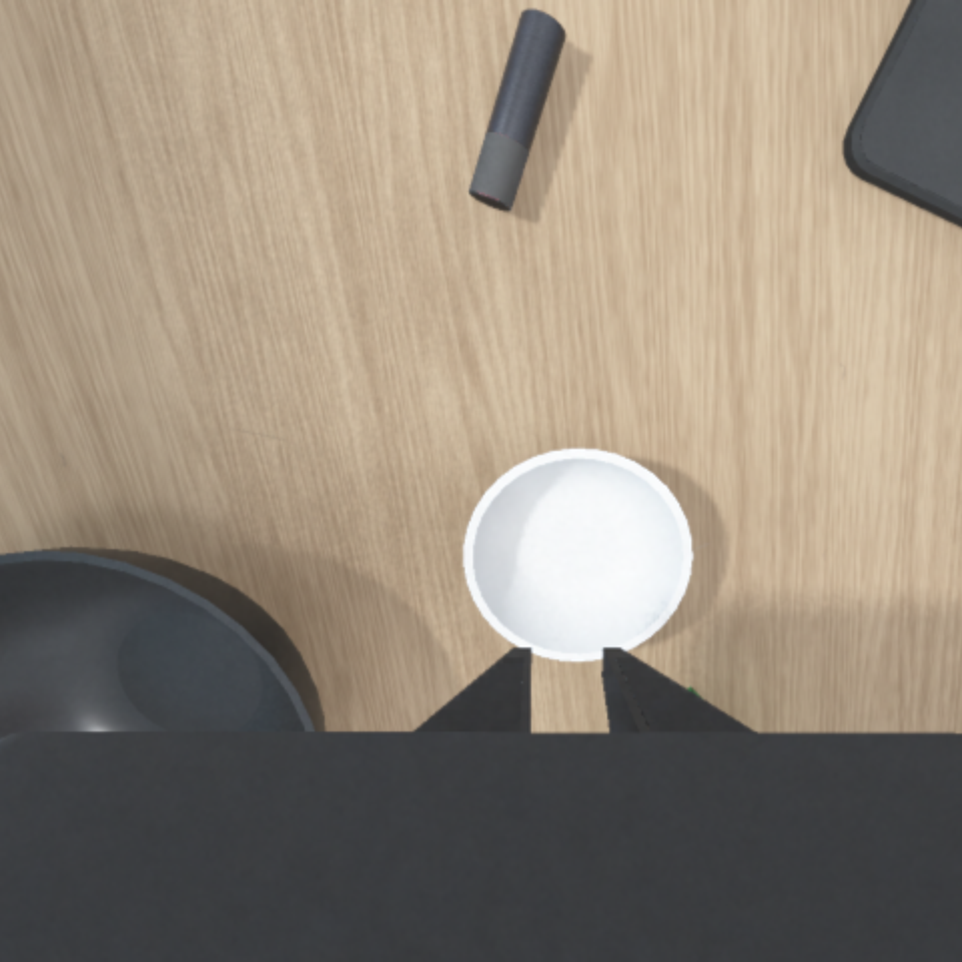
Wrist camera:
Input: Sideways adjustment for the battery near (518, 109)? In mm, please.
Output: 12 mm left
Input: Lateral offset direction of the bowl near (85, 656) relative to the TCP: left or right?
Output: Left
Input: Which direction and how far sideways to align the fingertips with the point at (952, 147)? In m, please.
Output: 0.119 m right
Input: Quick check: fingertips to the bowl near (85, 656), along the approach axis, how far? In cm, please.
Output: 8.3 cm
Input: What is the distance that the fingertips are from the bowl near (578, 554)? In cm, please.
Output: 7.9 cm
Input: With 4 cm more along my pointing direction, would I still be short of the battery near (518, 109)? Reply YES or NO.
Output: YES
